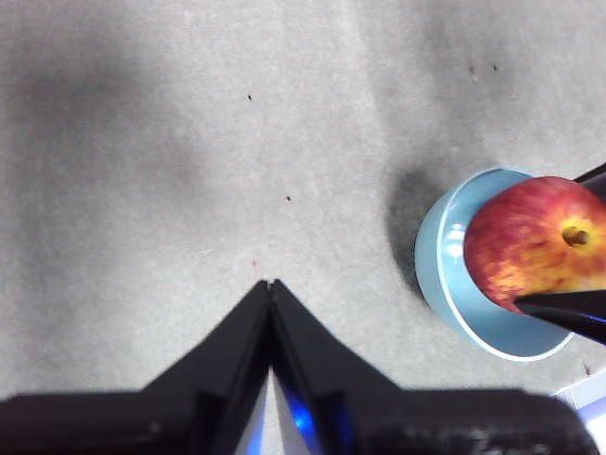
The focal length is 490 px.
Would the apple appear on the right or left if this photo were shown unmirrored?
right
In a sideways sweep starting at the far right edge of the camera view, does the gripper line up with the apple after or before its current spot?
before
